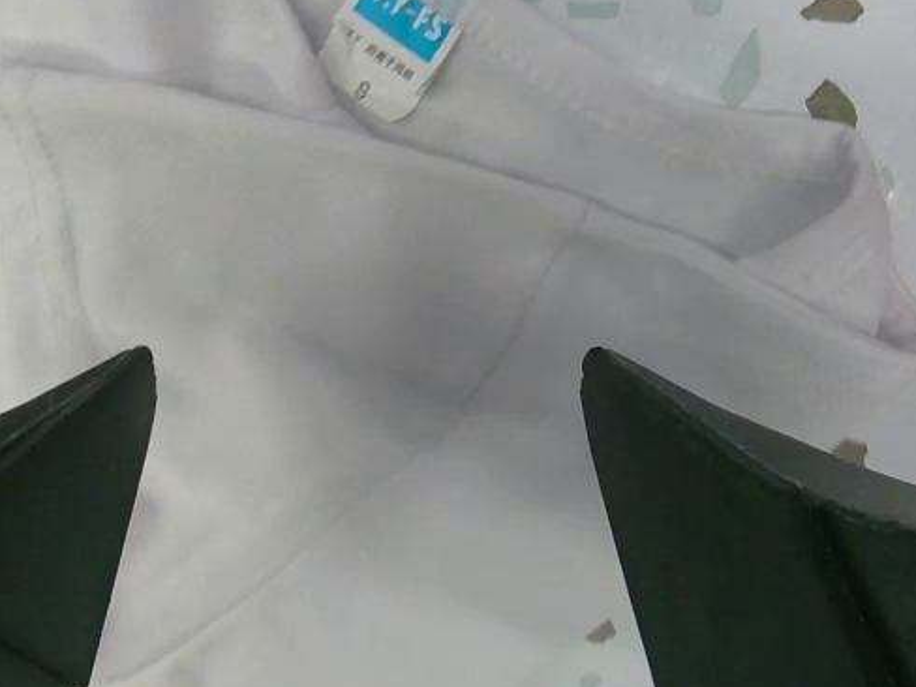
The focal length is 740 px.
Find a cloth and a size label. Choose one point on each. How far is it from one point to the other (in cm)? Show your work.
Cloth: at (122, 162), depth ≈ 18.0 cm
Size label: at (385, 49), depth ≈ 16.1 cm
Gap in the image plane ≈ 6.7 cm
Depth gap = 18.0 - 16.1 = 1.9 cm
Total distance = √(gap in the image plane² + depth gap²) = √(6.7² + 1.9²) = 7.0 cm
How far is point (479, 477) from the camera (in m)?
0.19
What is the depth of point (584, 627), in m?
0.19
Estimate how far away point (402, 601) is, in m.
0.20
